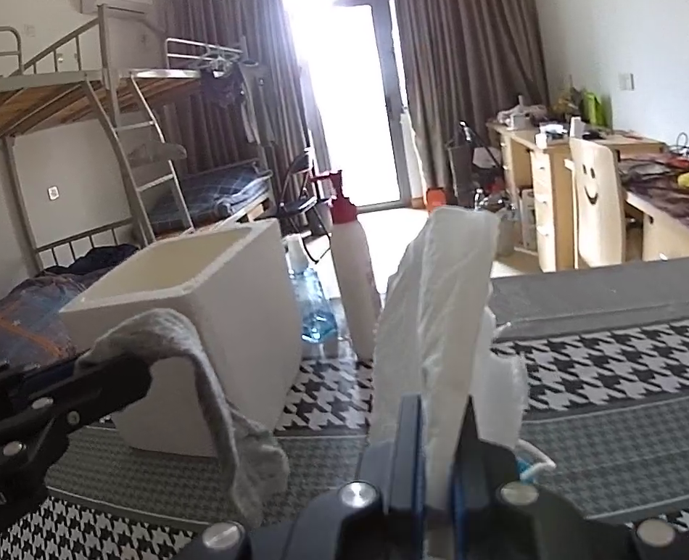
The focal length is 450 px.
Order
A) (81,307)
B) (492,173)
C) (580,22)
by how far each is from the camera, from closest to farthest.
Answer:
(81,307), (580,22), (492,173)

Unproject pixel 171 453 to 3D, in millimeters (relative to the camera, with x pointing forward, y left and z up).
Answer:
(390, 176, -164)

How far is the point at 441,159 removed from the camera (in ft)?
11.860

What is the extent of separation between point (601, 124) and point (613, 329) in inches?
90.80

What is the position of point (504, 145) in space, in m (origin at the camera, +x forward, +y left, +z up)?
(2.742, -1.039, 0.914)

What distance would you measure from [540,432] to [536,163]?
188.6 centimetres

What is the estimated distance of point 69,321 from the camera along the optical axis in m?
0.347

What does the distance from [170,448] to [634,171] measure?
1.179 m

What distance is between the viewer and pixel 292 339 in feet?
1.542

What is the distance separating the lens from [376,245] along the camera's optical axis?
317.9 cm

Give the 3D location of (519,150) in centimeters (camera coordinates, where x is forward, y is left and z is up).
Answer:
(244.6, -102.5, 79.3)

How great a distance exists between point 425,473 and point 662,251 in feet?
3.135

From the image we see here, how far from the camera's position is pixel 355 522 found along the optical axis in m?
0.072

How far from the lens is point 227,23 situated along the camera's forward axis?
3490 millimetres

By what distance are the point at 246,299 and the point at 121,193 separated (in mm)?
3414

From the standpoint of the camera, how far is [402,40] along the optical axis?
3.364 metres

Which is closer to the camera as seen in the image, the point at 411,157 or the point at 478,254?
the point at 478,254

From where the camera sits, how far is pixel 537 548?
0.186 ft

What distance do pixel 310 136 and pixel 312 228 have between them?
89.0cm

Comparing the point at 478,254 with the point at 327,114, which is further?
the point at 327,114

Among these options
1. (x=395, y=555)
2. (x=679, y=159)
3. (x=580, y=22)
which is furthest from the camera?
(x=580, y=22)

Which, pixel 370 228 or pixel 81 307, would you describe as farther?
pixel 370 228

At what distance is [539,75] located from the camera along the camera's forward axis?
320.7cm
